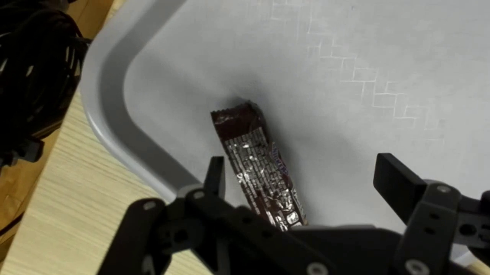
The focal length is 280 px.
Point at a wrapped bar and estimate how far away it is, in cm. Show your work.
Position in the image: (260, 168)
Edges: (236, 177), (281, 158)
Span in the image = sqrt((281 - 236)^2 + (177 - 158)^2) = 49 px
Physical span ≈ 3.4 cm
Distance from the camera = focal length * physical span / span in the image = 280 * 3.4 / 49 = 19.4 cm
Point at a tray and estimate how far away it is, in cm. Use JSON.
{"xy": [383, 76], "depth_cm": 19.0}
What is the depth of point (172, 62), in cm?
18.5
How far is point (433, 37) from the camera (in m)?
0.183
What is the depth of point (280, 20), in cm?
17.8
